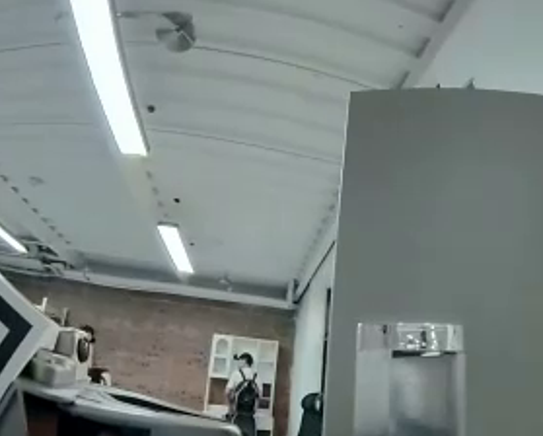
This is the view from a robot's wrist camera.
> Along the viewing direction, how far away is the surface at (146, 419)?
0.13 m
> Tell which is farther away: the surface at (405, 135) or the surface at (137, 125).
the surface at (137, 125)
> Distance of the surface at (133, 250) from the lens?
4.16 m
> Is the surface at (427, 36) or the surface at (292, 53) the nearer one?
the surface at (427, 36)
